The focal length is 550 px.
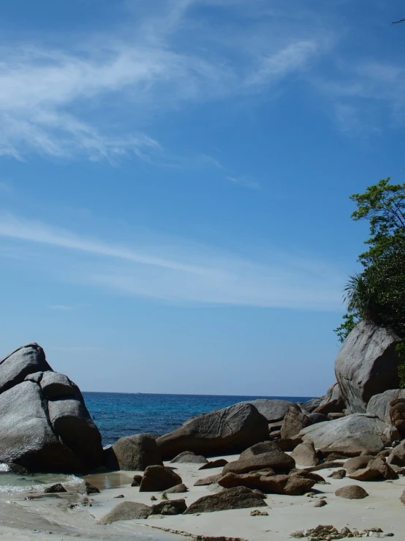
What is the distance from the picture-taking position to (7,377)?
15445 mm

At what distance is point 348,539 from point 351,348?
14.3 meters

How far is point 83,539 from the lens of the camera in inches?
252

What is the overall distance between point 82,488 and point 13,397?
5063 mm

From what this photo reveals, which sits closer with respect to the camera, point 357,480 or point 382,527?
point 382,527

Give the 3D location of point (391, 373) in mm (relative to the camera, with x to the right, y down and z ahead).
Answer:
(5977, 3260, 17375)

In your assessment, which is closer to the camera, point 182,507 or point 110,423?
point 182,507

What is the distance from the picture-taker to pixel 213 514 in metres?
7.16

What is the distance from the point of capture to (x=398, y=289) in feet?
60.8

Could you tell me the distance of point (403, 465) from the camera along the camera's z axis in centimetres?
953

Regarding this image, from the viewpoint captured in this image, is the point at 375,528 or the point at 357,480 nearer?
the point at 375,528

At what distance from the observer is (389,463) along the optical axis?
964cm

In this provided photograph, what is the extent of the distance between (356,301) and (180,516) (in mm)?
14587

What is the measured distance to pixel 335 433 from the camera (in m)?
12.1

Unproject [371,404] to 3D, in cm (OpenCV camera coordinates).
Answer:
(460, 365, 1500)

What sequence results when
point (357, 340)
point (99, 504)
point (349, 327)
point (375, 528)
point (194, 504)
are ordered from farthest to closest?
point (349, 327)
point (357, 340)
point (99, 504)
point (194, 504)
point (375, 528)

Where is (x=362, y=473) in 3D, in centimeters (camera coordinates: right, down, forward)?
(253, 320, 867)

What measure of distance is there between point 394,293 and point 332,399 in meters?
6.44

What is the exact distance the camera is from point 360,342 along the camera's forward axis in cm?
1914

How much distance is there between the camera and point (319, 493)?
8.02m

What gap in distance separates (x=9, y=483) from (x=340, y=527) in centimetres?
773

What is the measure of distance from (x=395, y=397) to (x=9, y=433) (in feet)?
32.4

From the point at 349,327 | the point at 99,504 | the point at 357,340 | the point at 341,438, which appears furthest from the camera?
the point at 349,327
